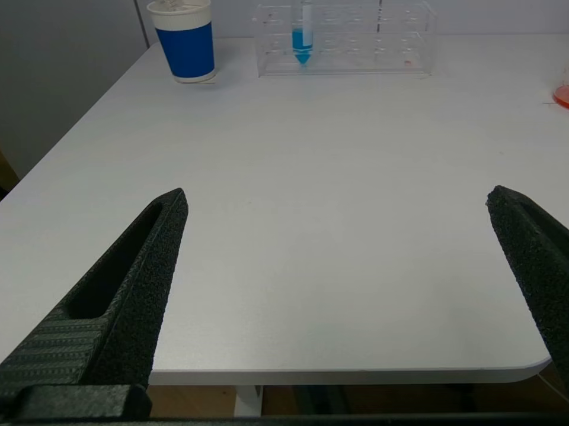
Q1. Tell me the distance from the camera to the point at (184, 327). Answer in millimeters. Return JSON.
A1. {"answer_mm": 248}

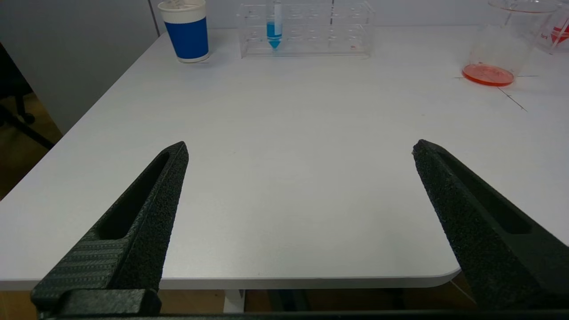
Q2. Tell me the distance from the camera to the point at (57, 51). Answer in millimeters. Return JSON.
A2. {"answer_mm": 758}

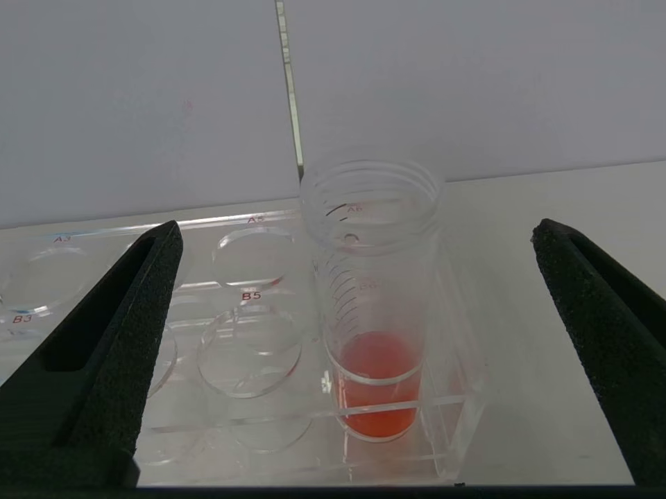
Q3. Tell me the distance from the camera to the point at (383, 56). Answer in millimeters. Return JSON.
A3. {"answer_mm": 237}

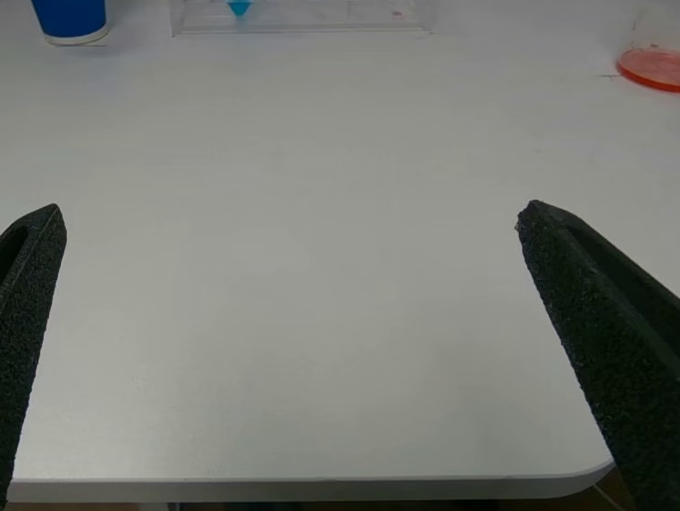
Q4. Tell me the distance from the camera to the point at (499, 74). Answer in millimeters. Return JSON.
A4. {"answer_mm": 479}

